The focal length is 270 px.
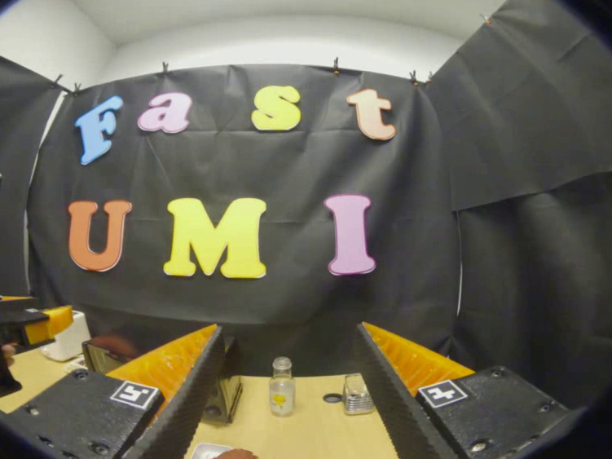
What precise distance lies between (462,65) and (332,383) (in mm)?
1377

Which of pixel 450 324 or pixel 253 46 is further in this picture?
pixel 253 46

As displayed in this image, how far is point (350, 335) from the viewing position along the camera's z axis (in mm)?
812

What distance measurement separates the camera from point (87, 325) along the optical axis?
67.0cm

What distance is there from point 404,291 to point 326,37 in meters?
1.782

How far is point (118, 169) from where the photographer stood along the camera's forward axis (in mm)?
796

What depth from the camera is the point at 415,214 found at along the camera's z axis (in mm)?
897

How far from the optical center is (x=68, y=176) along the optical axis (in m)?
0.747

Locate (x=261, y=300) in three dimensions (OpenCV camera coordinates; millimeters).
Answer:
(-143, 262, 812)

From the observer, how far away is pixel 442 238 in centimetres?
86.2

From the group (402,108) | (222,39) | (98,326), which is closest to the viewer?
(98,326)

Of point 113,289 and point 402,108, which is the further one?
point 402,108

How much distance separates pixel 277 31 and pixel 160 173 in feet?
4.718

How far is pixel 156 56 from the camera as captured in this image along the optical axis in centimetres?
118.5

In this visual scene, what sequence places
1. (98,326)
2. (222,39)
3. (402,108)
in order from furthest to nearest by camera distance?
(222,39) → (402,108) → (98,326)

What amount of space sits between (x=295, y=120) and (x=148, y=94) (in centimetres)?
68.8

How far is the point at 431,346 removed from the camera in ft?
2.608

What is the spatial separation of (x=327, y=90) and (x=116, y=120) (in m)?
0.951

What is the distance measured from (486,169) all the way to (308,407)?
37.41 inches

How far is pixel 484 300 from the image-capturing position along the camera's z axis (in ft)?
2.215

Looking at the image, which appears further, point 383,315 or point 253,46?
point 253,46

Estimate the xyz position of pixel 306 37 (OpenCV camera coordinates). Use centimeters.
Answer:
(4.3, -143.1, 127.6)

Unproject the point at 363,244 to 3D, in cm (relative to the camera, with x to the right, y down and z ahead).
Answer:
(19.5, 5.9, 86.3)
